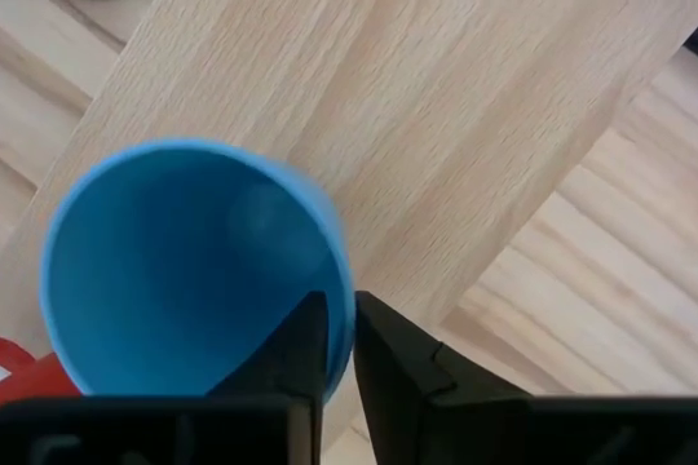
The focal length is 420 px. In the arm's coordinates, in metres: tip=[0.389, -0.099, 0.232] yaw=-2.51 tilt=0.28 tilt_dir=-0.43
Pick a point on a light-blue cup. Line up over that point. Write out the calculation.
Light-blue cup: pixel (194, 244)
Where the gripper would land: (353, 253)
Gap right in the image ≈ -0.057 m
Gap up in the image ≈ 0.010 m
Image right, in the arm's axes = (cos(yaw), sin(yaw)) = (cos(-2.51), sin(-2.51)) = (-0.807, -0.590)
Image up, in the arm's axes = (-sin(yaw), cos(yaw)) = (0.590, -0.807)
Move = gap right × image right + gap up × image up = -0.057 × (-0.807, -0.590) + 0.010 × (0.590, -0.807) = (0.052, 0.026) m
New position = tip + move = (0.389, -0.099) + (0.052, 0.026) = (0.441, -0.073) m
Distance to move = √(0.052² + 0.026²) = 0.058 m
Lined up to begin with (within 0.02 m)? 0.058 ≥ 0.02, so no
